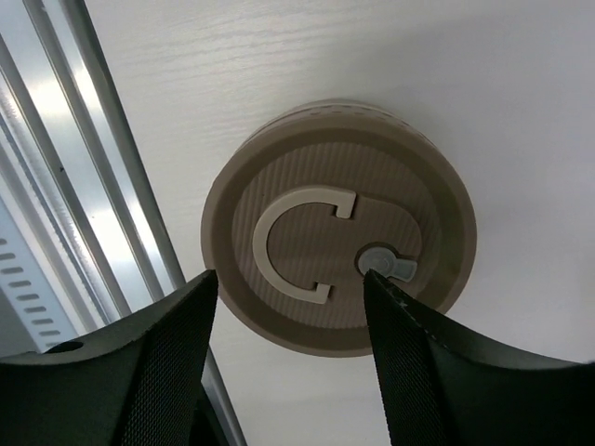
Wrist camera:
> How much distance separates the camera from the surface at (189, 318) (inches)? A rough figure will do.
approx. 4 in
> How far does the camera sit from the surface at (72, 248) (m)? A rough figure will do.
approx. 0.24 m
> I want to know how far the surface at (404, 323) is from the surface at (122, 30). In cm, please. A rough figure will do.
approx. 19 cm
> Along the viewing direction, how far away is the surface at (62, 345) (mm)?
approx. 74 mm
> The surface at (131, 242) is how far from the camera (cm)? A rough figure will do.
approx. 23 cm
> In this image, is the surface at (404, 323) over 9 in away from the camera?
no
